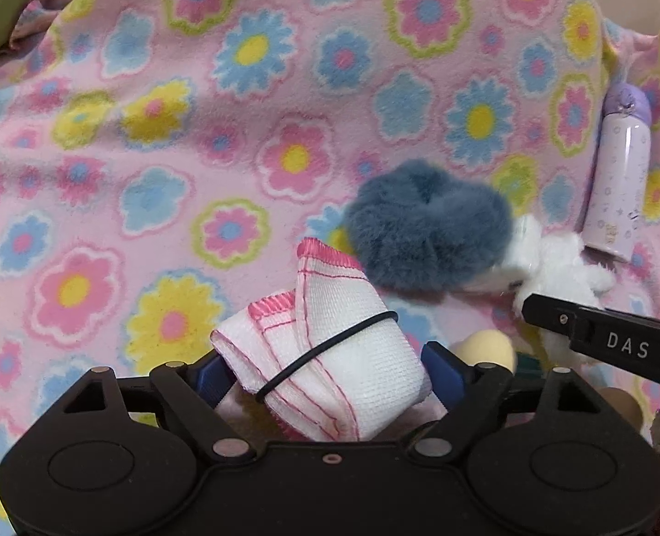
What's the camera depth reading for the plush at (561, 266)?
Approx. 7.2 inches
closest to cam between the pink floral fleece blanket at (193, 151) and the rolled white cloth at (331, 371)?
The rolled white cloth
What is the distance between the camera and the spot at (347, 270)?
Approx. 5.1 inches
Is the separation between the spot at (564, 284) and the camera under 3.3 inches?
Nope
